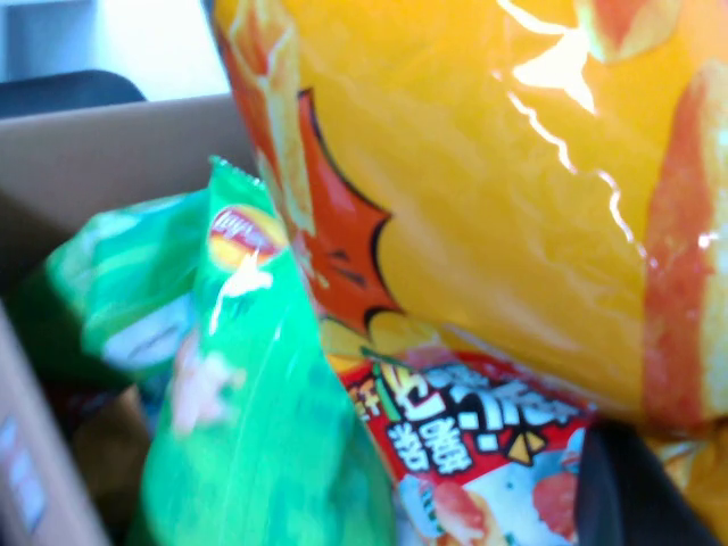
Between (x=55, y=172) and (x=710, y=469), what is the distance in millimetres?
351

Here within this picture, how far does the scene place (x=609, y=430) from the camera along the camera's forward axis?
0.358ft

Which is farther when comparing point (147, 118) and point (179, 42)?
point (179, 42)

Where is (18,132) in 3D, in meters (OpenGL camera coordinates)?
(-0.164, 0.074, -0.333)

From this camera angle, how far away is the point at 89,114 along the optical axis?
1.141 ft

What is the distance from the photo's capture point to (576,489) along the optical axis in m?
0.121

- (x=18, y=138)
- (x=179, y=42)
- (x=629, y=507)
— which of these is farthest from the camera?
(x=179, y=42)

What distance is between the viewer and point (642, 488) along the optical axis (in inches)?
3.65

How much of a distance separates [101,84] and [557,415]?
1.889 feet

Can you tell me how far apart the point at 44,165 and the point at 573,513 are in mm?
326

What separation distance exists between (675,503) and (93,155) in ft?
1.163

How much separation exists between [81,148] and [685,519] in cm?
35.1

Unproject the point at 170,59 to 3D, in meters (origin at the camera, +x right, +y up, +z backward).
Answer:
(-0.171, 0.203, -0.619)

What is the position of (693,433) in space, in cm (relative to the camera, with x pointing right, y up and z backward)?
(4.8, -2.1, -10.0)

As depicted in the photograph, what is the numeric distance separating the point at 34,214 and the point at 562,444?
1.105 feet

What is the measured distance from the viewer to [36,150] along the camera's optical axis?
0.347 meters

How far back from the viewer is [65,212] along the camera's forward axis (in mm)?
391

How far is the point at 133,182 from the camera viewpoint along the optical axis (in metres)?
0.411

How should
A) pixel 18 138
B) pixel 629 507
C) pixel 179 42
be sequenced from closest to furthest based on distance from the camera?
pixel 629 507 → pixel 18 138 → pixel 179 42

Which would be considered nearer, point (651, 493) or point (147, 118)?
point (651, 493)

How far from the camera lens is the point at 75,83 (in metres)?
0.587

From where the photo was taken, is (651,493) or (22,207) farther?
(22,207)

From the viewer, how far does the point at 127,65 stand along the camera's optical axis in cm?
63.6
